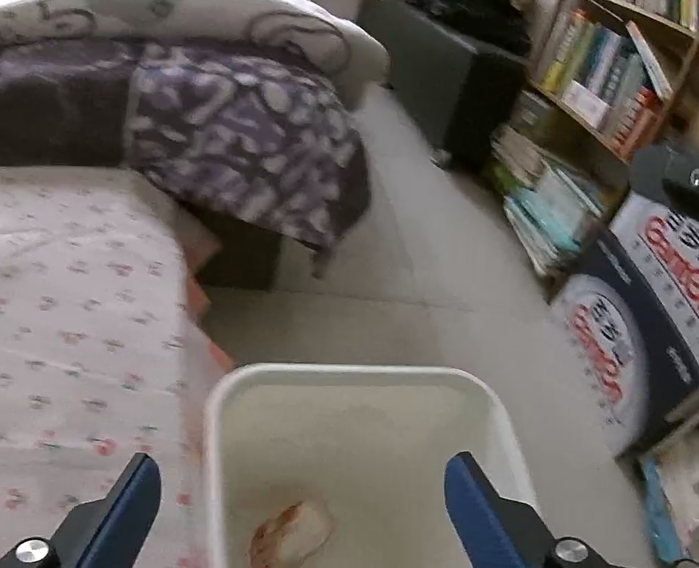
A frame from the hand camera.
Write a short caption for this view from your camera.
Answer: A gripper over a pale open bin in a cluttered room with bookshelves.
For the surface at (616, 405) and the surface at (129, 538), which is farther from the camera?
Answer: The surface at (616, 405).
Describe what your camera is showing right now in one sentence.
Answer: A whitish open container with a small brown and cream item inside sits below my gripper, beside a surface covered in pale cloth with a small reddish pattern, with a patterned purple-grey cover, a tiled floor and shelves of books beyond.
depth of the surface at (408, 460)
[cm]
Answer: 40.3 centimeters.
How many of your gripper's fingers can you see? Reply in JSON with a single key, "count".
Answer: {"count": 2}
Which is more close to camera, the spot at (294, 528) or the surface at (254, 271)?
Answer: The spot at (294, 528).
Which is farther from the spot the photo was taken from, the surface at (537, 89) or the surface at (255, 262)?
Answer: The surface at (537, 89).
